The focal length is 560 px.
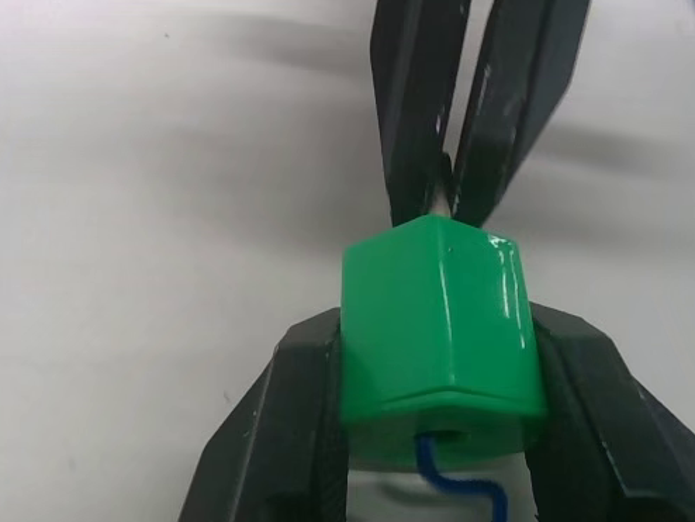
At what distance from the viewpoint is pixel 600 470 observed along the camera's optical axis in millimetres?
59

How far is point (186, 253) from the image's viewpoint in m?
0.114

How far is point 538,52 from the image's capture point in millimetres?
94

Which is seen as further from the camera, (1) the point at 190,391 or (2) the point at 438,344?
(1) the point at 190,391

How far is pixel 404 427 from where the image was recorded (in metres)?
0.074

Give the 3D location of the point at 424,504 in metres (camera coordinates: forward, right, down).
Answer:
(0.087, 0.012, 0.039)

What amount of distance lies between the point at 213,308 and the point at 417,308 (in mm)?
48

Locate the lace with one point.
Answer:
(498, 514)

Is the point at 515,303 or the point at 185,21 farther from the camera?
the point at 185,21

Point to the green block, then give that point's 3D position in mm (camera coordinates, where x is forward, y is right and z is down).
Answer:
(443,339), at (70, 12, 10)

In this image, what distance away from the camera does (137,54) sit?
15.1 cm

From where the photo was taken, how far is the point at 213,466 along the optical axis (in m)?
0.066

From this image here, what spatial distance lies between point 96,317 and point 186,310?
1.7cm

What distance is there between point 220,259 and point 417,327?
5.4 cm

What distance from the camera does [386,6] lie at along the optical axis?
9.7 centimetres

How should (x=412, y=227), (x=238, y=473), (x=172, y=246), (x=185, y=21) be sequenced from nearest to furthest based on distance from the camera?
(x=238, y=473), (x=412, y=227), (x=172, y=246), (x=185, y=21)

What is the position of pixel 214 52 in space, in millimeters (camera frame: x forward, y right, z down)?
(150, -35, -55)

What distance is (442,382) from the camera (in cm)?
6.7

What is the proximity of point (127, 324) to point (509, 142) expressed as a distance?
0.078 metres
